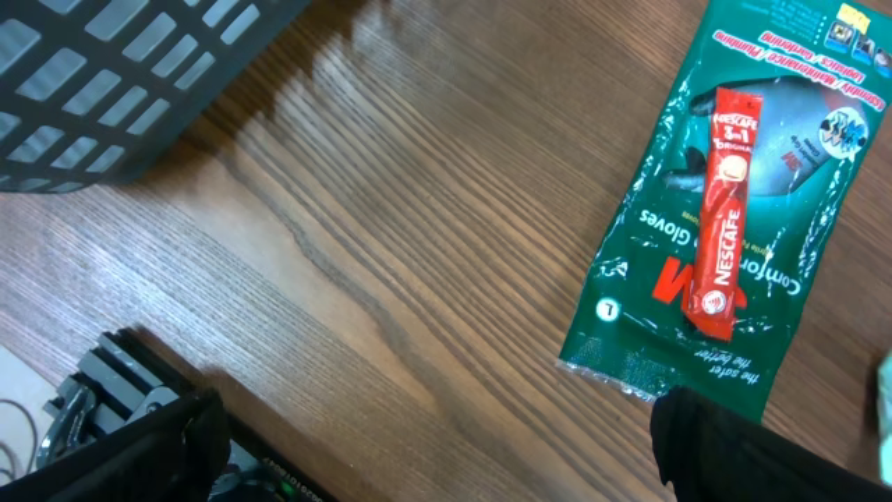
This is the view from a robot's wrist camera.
Query: Which side of the packet located at (797, 53) would you tap to send it toward the middle of the picture, right or left?
A. right B. left
Result: A.
Query: Should the camera swing left or right to bring the packet located at (797, 53) toward the centre of the view?
A. left B. right
Result: B.
